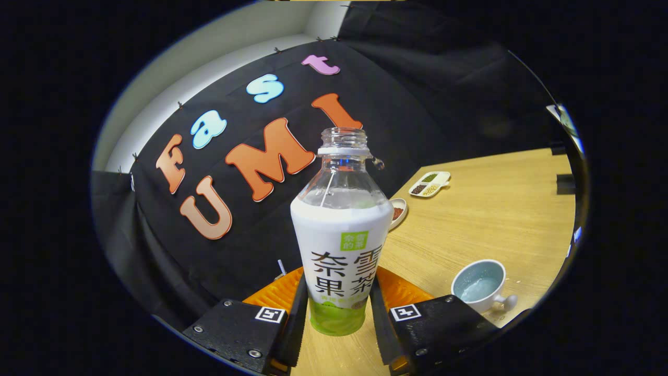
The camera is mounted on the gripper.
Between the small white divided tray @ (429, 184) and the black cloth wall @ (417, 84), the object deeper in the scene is the black cloth wall.
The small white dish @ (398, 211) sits 57.4 cm from the camera.
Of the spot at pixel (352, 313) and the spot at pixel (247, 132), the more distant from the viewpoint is the spot at pixel (247, 132).
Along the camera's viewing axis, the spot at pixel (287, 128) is 71.4 cm out.
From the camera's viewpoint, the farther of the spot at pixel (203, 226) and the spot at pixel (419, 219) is the spot at pixel (203, 226).
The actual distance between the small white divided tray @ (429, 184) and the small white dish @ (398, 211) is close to 17.9 cm.
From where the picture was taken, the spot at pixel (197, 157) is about 61.9 cm away.
